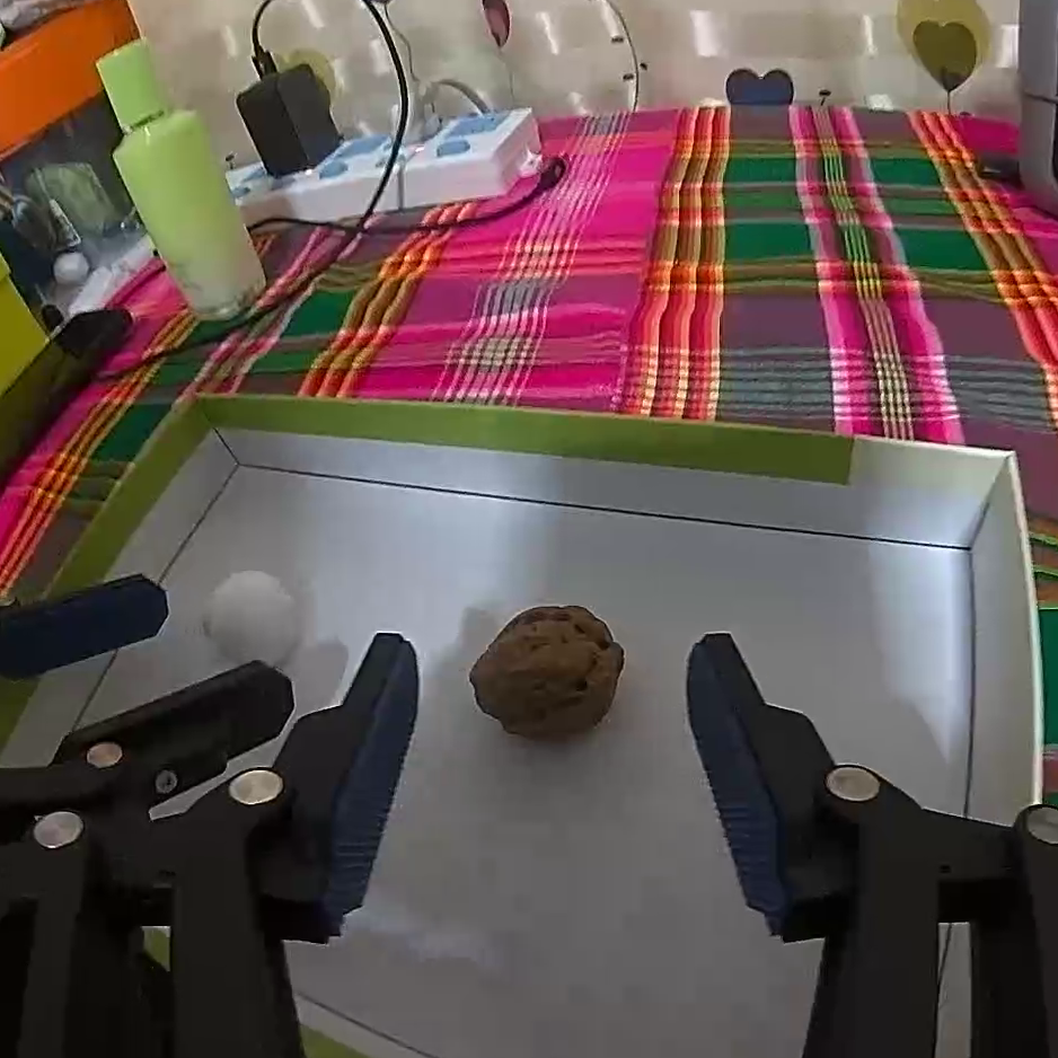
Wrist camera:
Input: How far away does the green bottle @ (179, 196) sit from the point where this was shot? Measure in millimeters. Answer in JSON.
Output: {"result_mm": 281}
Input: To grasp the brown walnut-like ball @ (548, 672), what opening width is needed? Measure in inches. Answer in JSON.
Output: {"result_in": 1.1}
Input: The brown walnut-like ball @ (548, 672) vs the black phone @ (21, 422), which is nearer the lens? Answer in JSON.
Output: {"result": "brown walnut-like ball"}
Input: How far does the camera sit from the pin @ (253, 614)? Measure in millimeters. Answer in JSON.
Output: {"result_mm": 167}
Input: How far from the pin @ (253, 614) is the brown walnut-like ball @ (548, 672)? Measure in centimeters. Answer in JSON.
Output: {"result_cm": 8.4}
